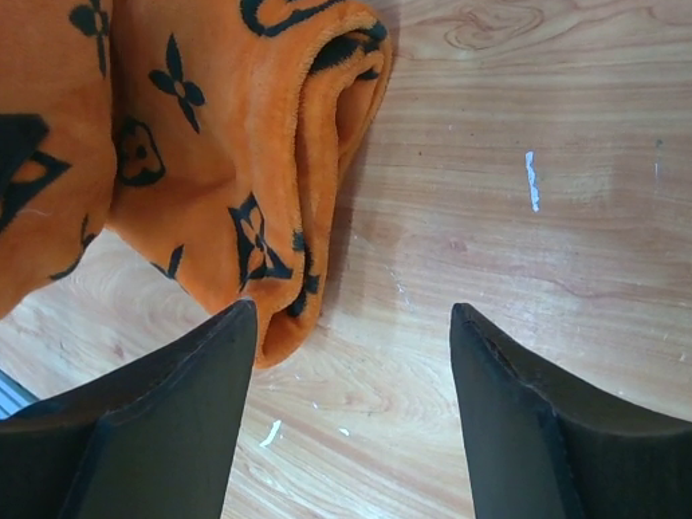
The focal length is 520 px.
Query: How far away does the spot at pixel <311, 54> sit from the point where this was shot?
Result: 0.220 m.
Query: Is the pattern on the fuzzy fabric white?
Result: No, the pattern is black.
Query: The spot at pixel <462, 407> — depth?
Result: 0.130 m.
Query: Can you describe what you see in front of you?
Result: I see a soft, folded orange cloth with black flower and emblem patterns on a light wood-grain surface. The surface has a few pale scuffs or chips, and my two dark gripper fingers reach in from the bottom of the view.
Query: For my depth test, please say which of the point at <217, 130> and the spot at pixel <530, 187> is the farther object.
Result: The point at <217, 130>.
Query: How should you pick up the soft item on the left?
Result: Pinch a fold gently and lift slowly.
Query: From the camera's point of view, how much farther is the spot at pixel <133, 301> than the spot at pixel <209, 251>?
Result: 0.150 m.
